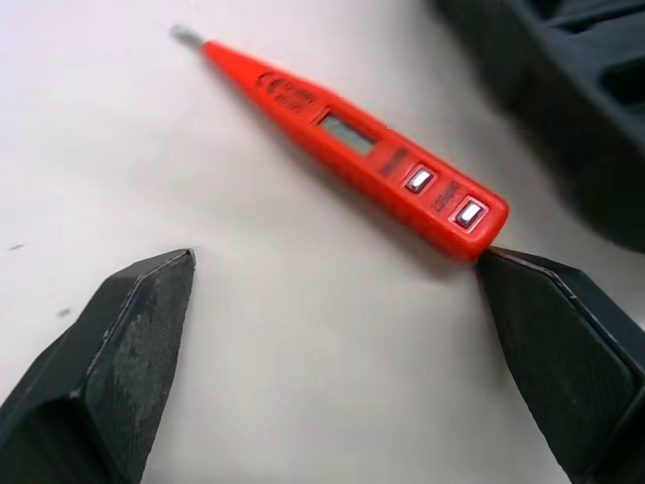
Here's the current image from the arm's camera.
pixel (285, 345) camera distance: 3.6 inches.
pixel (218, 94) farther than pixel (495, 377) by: 1.3 inches.
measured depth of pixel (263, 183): 4.3 inches.
